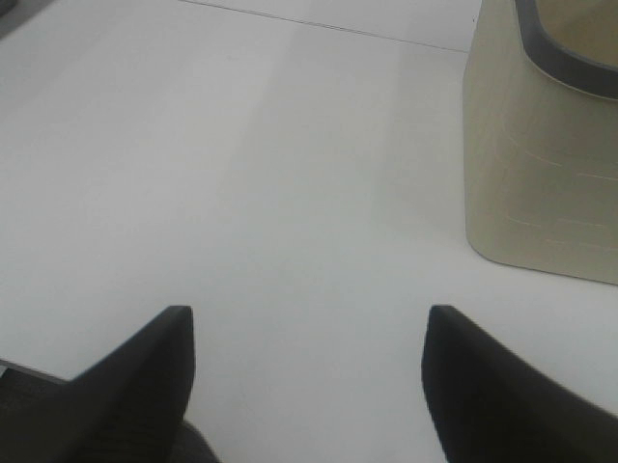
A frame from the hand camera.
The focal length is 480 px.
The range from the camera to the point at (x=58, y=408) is 2.9 inches.
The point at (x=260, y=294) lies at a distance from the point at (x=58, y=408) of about 13.2 inches.
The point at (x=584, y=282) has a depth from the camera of 16.9 inches.
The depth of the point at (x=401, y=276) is 16.7 inches.
